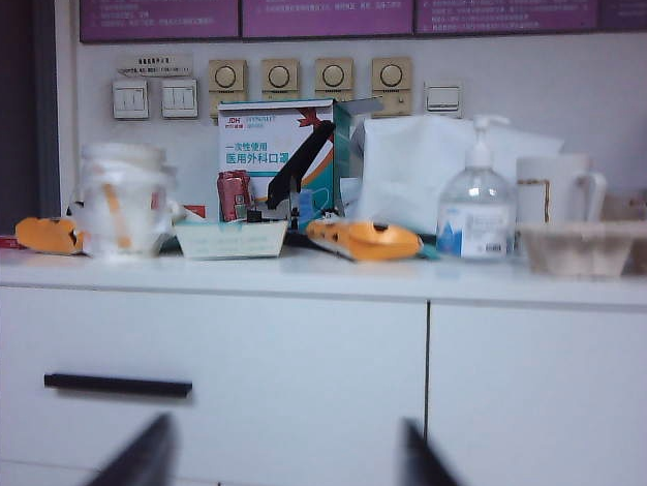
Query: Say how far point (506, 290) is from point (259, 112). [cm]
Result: 64
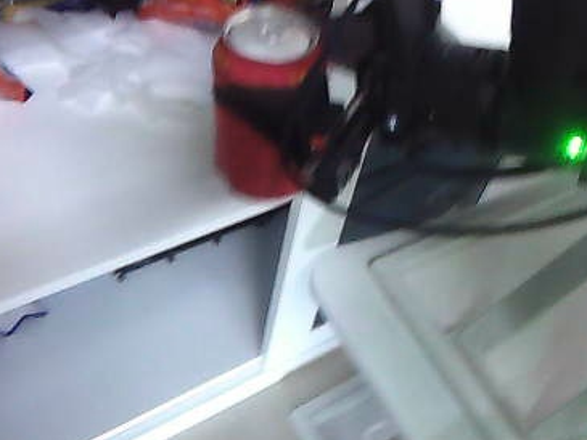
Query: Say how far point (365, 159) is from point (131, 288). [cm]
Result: 54
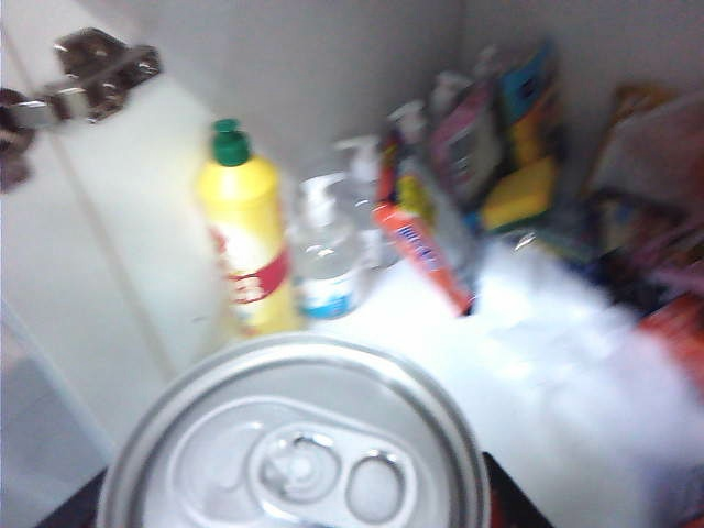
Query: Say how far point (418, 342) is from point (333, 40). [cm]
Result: 30
